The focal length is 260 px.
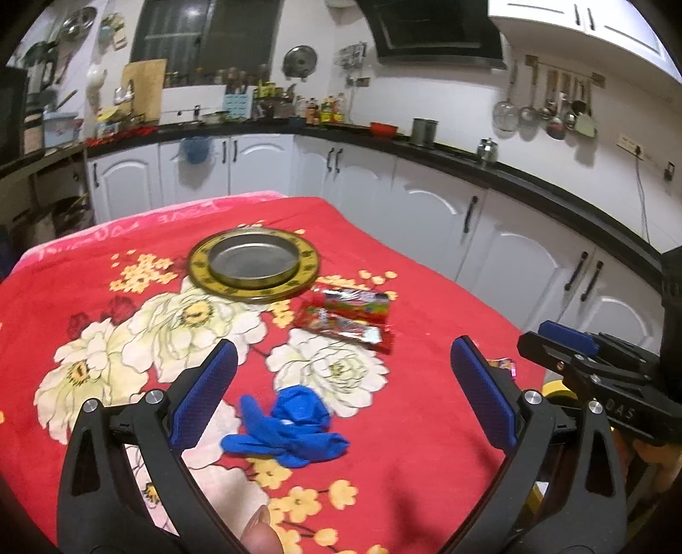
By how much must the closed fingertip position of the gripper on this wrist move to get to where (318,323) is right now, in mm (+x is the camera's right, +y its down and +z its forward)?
(-24, 21, 143)

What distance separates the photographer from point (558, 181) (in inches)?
33.48

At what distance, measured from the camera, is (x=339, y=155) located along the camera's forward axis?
120.6cm

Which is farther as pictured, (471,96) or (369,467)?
(471,96)

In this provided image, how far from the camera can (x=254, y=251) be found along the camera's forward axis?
396mm

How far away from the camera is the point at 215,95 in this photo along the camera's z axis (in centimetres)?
143.0

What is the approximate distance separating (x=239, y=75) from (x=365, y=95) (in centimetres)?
97.6

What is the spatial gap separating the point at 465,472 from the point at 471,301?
0.873 ft

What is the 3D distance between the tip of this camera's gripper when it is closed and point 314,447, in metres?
0.095

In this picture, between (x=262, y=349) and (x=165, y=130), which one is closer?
(x=262, y=349)

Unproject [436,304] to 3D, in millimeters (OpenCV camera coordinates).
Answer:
(135, 46, 349)

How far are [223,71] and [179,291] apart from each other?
199.3 cm

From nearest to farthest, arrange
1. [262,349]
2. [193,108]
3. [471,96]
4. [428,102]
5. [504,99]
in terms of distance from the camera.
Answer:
[262,349] < [504,99] < [471,96] < [428,102] < [193,108]

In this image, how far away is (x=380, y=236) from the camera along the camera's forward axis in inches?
44.44

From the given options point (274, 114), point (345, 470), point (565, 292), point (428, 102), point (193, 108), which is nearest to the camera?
point (345, 470)

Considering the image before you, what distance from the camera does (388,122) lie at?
151.9cm

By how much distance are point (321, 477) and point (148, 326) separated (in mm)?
225

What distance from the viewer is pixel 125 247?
1.081 ft

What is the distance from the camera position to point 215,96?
56.47 inches

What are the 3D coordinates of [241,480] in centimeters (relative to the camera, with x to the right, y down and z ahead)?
(-7.1, 15.0, 13.3)

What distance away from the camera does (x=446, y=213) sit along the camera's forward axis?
84.0cm

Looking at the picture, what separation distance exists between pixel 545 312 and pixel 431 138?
3.174 ft

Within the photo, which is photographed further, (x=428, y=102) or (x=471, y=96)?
(x=428, y=102)

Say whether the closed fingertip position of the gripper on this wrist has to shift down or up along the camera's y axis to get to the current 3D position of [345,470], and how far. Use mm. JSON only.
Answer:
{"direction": "down", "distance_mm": 116}

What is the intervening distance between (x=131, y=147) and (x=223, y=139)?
53.6 cm

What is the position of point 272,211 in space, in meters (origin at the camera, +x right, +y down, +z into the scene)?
(-0.141, -0.123, 0.520)

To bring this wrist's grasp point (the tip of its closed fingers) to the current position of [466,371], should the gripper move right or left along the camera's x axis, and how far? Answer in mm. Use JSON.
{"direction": "right", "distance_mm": 51}
